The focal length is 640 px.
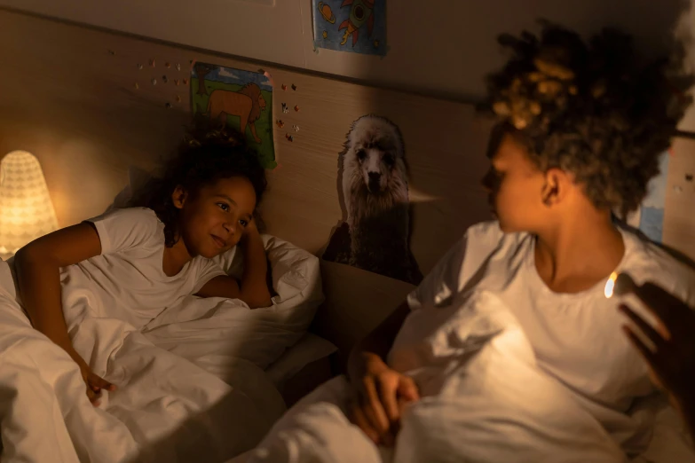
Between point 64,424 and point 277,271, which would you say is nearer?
point 64,424

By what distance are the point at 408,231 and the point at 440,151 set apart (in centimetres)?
18

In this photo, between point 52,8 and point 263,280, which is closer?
point 263,280

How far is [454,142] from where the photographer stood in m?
1.05

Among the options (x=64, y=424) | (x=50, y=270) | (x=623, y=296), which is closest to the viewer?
(x=623, y=296)

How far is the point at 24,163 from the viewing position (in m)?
1.87

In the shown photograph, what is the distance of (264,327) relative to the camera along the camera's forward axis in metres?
1.34

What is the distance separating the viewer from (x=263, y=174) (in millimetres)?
1396

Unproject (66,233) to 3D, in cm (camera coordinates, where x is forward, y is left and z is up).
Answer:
(128, 57, 0)

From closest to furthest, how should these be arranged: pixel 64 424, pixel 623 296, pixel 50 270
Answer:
pixel 623 296 → pixel 64 424 → pixel 50 270

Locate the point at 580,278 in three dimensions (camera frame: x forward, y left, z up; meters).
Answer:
(0.86, -0.31, -0.06)

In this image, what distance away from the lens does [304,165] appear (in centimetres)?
132

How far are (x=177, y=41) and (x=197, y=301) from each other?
60 cm

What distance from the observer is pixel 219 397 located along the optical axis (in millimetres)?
1142

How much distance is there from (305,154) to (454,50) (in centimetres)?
41

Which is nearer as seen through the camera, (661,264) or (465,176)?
(661,264)

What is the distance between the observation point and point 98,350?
1.23m

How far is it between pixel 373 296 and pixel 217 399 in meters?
0.37

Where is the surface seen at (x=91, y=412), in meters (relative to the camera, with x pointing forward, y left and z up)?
(1.05, 0.42, -0.30)

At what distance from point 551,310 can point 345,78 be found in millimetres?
573

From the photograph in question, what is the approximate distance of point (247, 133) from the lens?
4.54ft

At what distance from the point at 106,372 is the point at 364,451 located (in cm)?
64

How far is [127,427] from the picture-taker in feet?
3.55
